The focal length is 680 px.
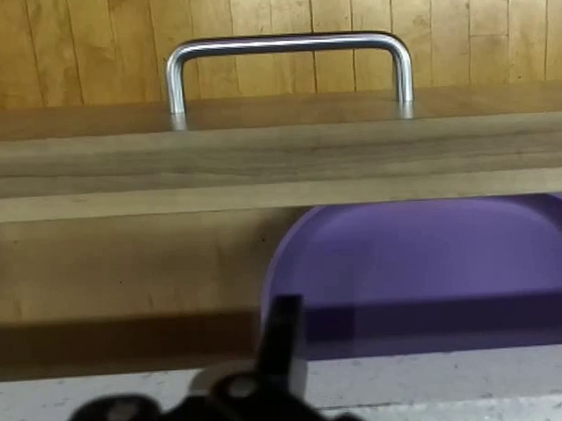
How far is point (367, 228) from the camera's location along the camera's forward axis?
344mm

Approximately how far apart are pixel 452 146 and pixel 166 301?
0.623 ft

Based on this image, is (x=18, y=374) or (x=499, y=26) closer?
(x=18, y=374)

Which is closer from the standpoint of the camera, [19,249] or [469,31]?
[19,249]

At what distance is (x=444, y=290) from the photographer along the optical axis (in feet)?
1.14

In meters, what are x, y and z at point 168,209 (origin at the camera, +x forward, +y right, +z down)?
(0.254, -0.040, 0.000)

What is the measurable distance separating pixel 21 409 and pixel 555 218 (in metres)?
0.25

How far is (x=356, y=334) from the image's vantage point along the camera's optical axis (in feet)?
1.17

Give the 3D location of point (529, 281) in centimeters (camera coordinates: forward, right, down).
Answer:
(34.2, 13.0, 3.7)

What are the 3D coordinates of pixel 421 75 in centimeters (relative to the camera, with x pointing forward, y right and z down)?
(109.9, 23.0, -22.0)

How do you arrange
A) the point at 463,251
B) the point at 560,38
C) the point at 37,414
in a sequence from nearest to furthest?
the point at 37,414 < the point at 463,251 < the point at 560,38

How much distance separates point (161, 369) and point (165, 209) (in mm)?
151

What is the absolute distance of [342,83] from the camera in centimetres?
111.4

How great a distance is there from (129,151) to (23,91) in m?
0.97

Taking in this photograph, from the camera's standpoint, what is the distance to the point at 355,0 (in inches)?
42.47

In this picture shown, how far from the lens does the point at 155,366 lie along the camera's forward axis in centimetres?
37.5

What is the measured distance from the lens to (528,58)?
1.08 meters

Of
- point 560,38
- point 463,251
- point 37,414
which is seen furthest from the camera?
point 560,38

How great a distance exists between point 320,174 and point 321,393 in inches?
3.09

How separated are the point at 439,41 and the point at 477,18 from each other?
0.07 meters

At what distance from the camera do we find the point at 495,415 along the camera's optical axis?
0.21 metres

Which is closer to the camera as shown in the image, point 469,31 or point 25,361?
point 25,361

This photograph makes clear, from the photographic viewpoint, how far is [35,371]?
1.251 feet
